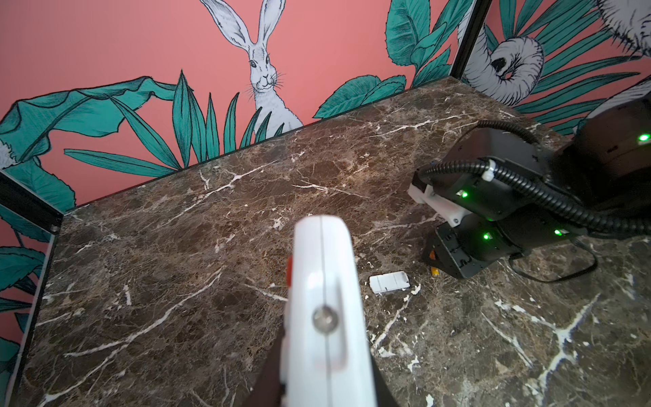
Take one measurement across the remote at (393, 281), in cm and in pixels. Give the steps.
True span ≈ 6.3 cm
Edges: (369, 285), (408, 279)
Span in pixels = √((408 - 369)² + (285 - 279)²) = 39 px
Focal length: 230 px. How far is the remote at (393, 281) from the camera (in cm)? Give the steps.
Distance = focal length × true span / span in pixels = 230 × 6.3 / 39 = 37.2 cm
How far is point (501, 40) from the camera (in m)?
0.663
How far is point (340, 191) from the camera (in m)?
0.487
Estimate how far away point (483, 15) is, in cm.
67.9
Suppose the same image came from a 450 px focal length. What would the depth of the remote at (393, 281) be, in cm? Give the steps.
Distance = focal length × true span / span in pixels = 450 × 6.3 / 39 = 72.7 cm
